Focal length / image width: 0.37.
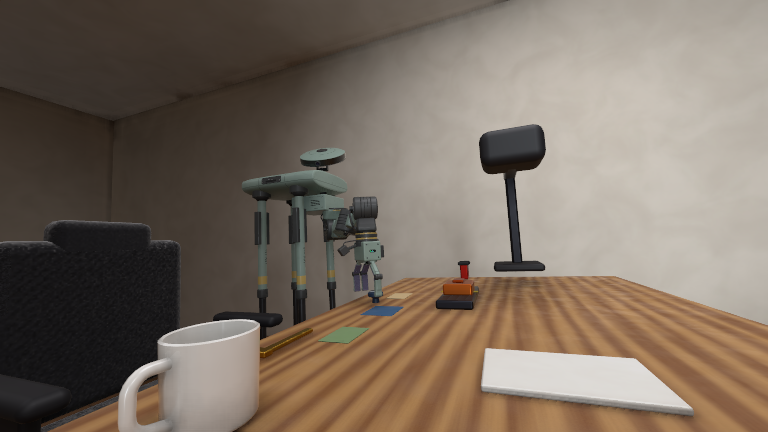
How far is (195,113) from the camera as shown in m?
3.762

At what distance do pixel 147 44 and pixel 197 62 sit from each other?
414mm

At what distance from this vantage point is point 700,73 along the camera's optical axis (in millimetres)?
2041

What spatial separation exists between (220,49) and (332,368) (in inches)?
137.26

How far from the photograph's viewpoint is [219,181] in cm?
353.8

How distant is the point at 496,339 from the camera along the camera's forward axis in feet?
1.621

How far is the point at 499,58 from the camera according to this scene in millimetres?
2513

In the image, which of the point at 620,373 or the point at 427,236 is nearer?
the point at 620,373

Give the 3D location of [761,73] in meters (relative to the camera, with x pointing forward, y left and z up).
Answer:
(1.933, -2.425, 0.915)

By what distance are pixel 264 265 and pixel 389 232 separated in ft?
4.529

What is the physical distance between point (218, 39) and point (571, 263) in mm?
3595

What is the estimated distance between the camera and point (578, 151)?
2263 mm

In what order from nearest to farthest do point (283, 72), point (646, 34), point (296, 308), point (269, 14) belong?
1. point (296, 308)
2. point (646, 34)
3. point (269, 14)
4. point (283, 72)

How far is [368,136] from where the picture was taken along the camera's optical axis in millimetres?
2891

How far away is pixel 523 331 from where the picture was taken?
52.9 centimetres

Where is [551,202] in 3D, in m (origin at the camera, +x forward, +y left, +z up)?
(2.303, -1.282, 0.103)

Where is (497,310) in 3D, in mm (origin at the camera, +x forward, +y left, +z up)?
(692, -261, -217)

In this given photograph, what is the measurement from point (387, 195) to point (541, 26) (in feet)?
6.071

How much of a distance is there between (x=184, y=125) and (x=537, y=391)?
15.147ft

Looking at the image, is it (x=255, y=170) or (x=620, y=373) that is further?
(x=255, y=170)

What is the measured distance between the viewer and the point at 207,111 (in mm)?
3690

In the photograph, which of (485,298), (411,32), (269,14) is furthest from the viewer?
(411,32)

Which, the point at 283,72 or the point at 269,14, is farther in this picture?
the point at 283,72
